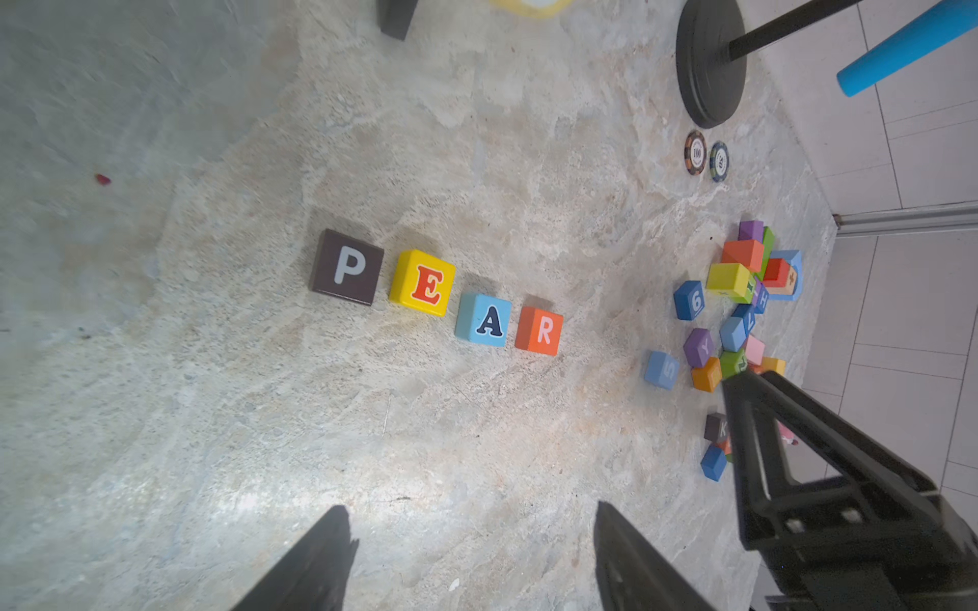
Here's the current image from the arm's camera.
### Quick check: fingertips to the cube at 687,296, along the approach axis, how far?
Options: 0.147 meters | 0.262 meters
0.262 meters

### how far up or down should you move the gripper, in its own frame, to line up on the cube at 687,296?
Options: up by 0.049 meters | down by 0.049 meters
down by 0.049 meters

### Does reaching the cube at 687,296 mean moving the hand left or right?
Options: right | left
right

